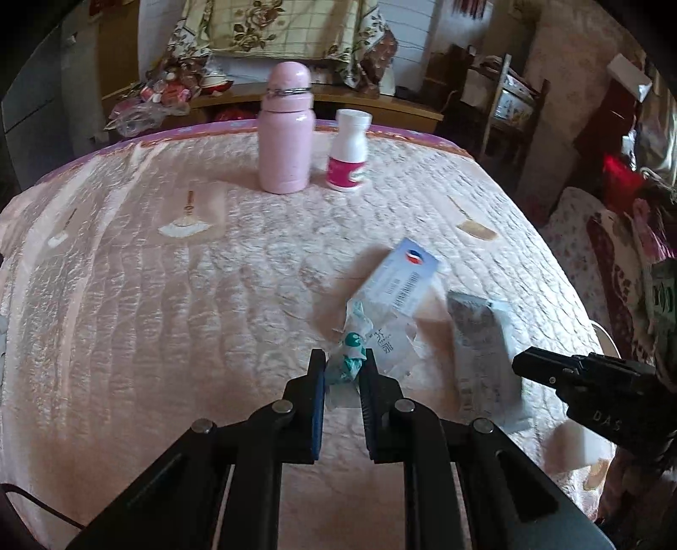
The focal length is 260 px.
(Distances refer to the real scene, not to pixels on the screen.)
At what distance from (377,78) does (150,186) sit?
1.283m

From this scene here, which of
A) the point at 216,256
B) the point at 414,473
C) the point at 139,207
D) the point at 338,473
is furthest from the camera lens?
the point at 139,207

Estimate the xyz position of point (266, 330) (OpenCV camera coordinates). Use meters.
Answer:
(-0.056, 0.032, 0.197)

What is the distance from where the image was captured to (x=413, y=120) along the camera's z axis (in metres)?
1.116

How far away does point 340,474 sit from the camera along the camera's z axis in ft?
0.457

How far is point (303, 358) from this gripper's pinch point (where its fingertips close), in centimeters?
6.5

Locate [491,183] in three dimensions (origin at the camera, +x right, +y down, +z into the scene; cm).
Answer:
(33.2, -23.2, 45.9)

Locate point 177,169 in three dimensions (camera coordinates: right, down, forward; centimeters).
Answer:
(-27.0, -20.3, 33.9)

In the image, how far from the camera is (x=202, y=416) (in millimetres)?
149

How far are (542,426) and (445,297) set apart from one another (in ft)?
0.558

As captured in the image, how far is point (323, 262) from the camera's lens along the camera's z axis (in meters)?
0.247

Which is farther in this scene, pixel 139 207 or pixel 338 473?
pixel 139 207

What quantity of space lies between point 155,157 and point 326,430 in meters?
0.544

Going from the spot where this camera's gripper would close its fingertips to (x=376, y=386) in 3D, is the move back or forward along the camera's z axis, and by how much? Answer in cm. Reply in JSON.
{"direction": "back", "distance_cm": 4.0}

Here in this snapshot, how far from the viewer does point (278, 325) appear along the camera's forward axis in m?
0.201

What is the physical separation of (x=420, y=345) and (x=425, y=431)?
0.492 feet

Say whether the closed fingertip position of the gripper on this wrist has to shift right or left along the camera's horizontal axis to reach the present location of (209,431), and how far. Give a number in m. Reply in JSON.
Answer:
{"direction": "left", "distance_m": 0.038}

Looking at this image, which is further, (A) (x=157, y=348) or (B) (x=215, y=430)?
(A) (x=157, y=348)

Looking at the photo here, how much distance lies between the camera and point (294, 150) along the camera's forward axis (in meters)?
0.268

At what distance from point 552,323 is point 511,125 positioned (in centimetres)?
139.0

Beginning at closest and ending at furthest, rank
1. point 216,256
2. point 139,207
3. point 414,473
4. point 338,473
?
1. point 414,473
2. point 338,473
3. point 216,256
4. point 139,207

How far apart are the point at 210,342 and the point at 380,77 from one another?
1.450 m

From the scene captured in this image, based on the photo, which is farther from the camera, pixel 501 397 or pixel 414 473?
pixel 501 397

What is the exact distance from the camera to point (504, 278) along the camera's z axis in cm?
27.4

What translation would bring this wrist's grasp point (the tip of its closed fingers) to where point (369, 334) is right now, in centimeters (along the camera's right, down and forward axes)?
(1.6, -1.2, 0.4)

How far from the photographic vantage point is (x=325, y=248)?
0.259 metres

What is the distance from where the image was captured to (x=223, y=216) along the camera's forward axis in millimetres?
273
